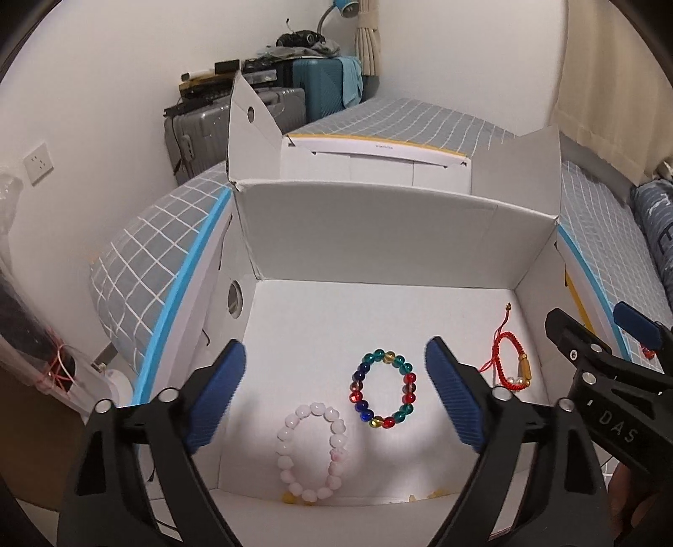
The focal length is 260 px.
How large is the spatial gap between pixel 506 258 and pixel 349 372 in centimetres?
21.0

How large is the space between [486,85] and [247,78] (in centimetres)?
99.0

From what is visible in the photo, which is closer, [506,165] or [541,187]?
[541,187]

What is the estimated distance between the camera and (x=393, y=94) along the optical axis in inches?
40.91

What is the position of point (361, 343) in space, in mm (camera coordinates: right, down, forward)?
(26, 63, 237)

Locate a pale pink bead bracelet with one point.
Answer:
(337, 439)

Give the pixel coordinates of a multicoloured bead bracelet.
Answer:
(356, 396)

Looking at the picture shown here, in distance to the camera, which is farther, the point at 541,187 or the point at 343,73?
the point at 343,73

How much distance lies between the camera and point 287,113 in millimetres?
738

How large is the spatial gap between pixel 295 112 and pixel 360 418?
35.55 inches

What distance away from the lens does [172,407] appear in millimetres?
60

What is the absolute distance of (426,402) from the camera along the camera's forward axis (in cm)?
19.8

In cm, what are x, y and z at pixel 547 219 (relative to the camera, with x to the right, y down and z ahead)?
(22.6, -6.0, 20.0)

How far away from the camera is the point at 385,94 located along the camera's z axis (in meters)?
1.056

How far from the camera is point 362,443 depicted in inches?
6.90

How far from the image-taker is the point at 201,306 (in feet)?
0.484

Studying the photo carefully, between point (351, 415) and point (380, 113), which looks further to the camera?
point (380, 113)

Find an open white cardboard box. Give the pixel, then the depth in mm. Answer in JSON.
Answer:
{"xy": [400, 235], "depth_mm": 231}

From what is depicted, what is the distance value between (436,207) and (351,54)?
45.68 inches

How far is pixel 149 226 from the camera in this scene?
1.106 feet
